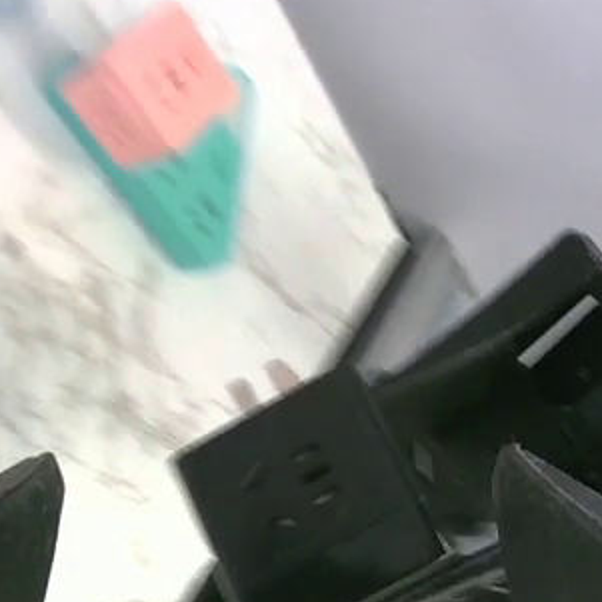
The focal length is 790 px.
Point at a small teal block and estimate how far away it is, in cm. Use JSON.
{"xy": [185, 195], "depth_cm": 49.0}
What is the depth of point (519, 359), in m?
0.274
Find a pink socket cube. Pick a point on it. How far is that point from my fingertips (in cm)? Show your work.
Where the fingertips would meet: pixel (275, 470), depth: about 14.9 cm
Pink socket cube: pixel (159, 85), depth: about 41.4 cm
Forward = object depth - fingertip depth = 41.4 - 14.9 = 26.5 cm
Right of the fingertips: about -6.5 cm
Down from the fingertips: about -17.1 cm
Total distance = sqrt(forward^2 + right^2 + down^2) = sqrt(26.5^2 + (-6.5)^2 + (-17.1)^2) = 32.2 cm
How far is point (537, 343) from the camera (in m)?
0.272
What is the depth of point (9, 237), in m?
0.432
